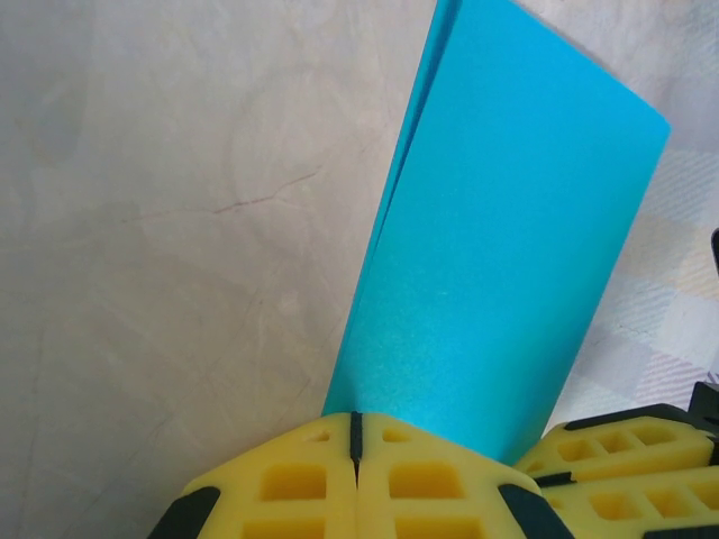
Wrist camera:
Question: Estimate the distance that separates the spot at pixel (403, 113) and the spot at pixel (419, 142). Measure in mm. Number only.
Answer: 7

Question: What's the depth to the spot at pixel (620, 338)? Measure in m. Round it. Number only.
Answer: 0.21

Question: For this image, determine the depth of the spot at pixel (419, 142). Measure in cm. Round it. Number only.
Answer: 8

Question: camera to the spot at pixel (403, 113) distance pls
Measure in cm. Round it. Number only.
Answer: 8

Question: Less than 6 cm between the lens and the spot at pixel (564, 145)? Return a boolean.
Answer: False

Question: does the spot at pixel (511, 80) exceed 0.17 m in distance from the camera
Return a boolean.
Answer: False

